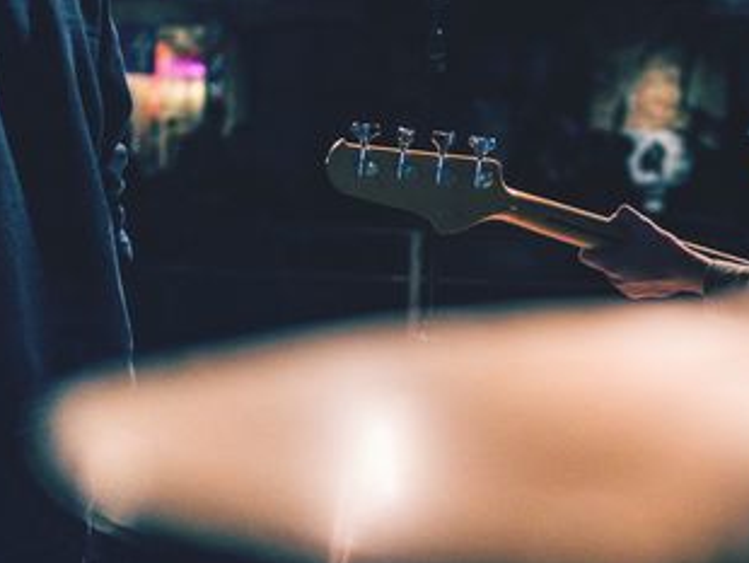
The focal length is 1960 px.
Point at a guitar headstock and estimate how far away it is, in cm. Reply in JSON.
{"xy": [421, 175], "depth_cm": 223.9}
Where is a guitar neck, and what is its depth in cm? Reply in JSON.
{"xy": [576, 225], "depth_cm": 217.1}
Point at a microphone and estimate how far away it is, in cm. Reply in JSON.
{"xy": [436, 30], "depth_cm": 321.0}
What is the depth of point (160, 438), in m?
1.613
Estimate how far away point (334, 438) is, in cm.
163.7
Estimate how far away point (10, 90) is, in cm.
166.4
